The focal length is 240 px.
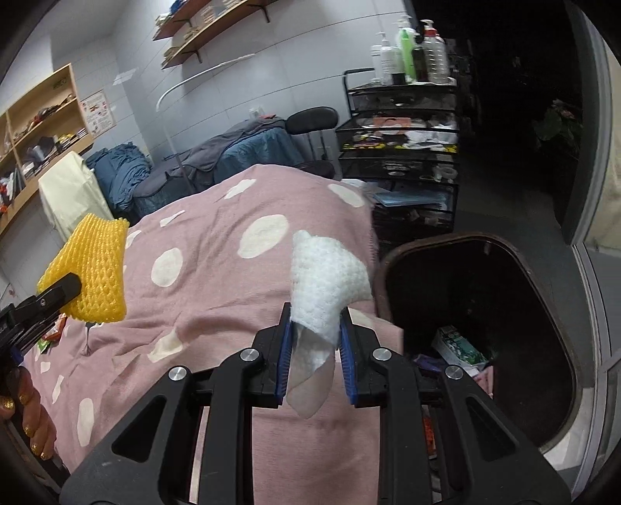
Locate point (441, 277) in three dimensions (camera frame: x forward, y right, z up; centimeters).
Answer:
(32.6, 19.3, -3.9)

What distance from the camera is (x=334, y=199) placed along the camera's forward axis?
35.7cm

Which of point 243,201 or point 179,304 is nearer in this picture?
point 179,304

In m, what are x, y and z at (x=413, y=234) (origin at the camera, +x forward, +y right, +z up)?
(0.665, 0.292, 0.052)

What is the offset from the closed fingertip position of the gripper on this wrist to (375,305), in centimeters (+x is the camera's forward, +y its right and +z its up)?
(12.2, 6.6, -2.3)

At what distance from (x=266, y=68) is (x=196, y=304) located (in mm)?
1420

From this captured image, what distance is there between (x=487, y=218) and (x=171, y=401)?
65.39 inches

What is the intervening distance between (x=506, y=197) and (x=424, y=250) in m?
1.71

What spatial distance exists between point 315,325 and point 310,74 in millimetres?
1370

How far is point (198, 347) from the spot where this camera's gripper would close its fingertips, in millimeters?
130

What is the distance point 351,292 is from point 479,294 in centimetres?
34.0

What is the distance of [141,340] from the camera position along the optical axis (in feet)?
0.77

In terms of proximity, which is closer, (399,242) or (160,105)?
(399,242)

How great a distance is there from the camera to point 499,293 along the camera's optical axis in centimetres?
27.5

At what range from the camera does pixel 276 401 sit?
62mm

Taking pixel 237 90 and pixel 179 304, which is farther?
pixel 237 90

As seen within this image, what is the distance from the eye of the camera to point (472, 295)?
0.33 m

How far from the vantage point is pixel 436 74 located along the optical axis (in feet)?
1.56

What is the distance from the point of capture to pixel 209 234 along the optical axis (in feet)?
1.13

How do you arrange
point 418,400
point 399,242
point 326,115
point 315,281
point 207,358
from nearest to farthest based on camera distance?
point 418,400 < point 315,281 < point 207,358 < point 399,242 < point 326,115

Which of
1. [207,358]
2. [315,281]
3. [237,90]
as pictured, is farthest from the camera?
[237,90]

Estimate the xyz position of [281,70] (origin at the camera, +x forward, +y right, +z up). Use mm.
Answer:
(1079, -194, 1045)

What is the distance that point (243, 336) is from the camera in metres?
0.18

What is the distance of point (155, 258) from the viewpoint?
36.0 cm

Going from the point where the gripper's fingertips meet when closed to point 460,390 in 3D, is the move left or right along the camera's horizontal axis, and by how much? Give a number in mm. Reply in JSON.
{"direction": "right", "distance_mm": 44}

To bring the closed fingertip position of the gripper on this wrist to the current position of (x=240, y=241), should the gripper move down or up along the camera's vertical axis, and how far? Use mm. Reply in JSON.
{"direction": "up", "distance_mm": 49}

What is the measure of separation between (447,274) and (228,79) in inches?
67.61
